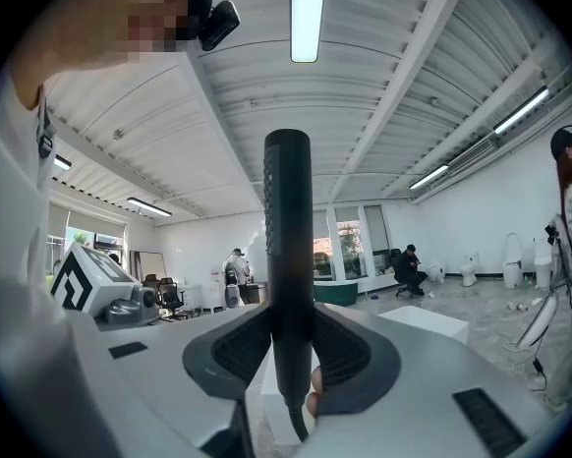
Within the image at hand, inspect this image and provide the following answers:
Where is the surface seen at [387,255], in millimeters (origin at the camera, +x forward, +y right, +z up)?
(3979, 3133, -799)

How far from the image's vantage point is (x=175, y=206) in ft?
10.321

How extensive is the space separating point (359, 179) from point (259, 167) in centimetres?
231.0

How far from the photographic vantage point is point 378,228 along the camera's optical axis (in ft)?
13.532

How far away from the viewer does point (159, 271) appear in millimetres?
3856

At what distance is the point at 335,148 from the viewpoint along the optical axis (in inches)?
85.79

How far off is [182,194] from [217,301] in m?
2.755

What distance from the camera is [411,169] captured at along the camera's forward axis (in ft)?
8.703

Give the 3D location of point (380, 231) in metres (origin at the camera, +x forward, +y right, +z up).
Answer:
(4.106, 2.934, -0.069)

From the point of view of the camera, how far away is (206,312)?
362.9 centimetres

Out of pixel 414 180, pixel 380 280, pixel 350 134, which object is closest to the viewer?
pixel 350 134

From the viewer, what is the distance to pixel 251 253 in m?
3.969

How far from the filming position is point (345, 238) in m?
4.113

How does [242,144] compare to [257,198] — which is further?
[257,198]

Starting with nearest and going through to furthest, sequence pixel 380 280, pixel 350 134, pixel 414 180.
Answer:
pixel 350 134 → pixel 414 180 → pixel 380 280

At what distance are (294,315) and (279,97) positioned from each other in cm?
190.3

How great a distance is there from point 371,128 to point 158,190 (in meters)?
3.916

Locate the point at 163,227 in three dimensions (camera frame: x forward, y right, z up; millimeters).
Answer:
(4233, -4137, 64)

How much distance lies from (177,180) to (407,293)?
18.807 ft

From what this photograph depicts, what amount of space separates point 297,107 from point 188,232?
4440mm

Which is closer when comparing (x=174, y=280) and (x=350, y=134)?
(x=350, y=134)

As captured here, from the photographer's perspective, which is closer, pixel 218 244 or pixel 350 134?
pixel 350 134

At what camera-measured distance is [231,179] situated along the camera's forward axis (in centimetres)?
274.7
